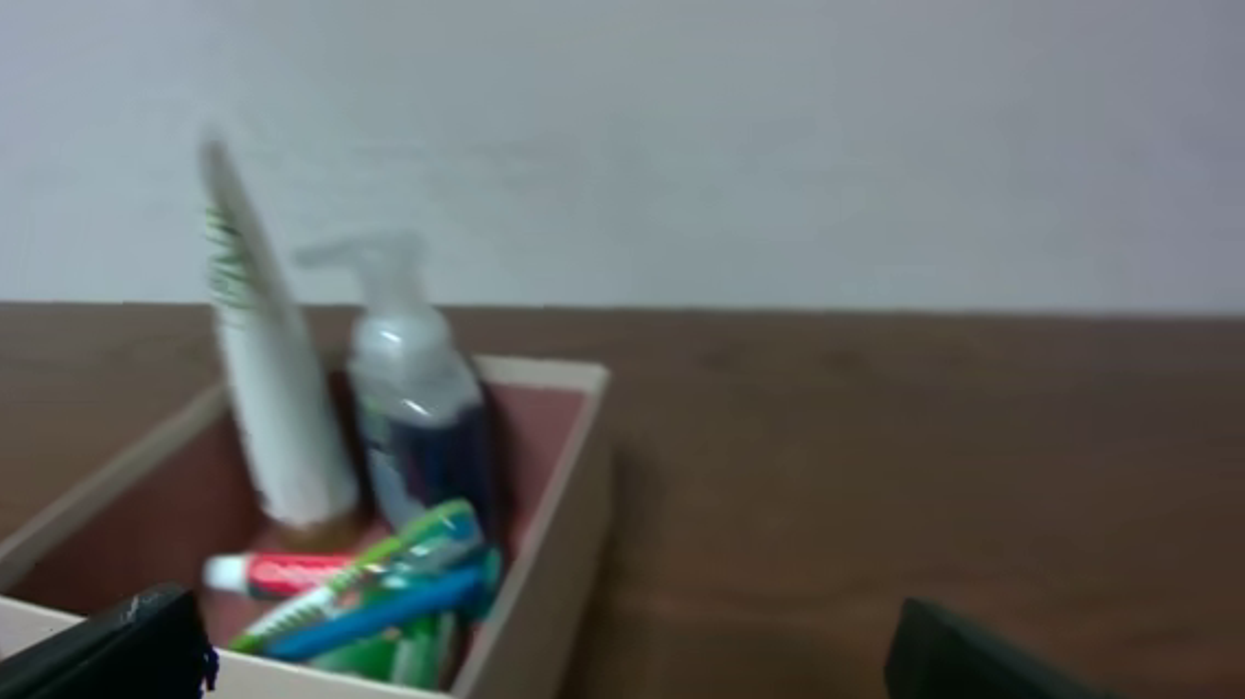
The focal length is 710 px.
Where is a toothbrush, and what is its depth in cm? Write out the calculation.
Location: (443, 529)
Edges: (248, 627), (475, 517)
Size in pixels = √((475 - 248)² + (627 - 517)²) = 252 px
True size ≈ 10.4 cm
Depth = focal length × true size / size in pixels = 710 × 10.4 / 252 = 29.3 cm
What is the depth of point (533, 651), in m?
0.25
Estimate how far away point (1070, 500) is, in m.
0.36
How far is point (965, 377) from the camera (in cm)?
47.8
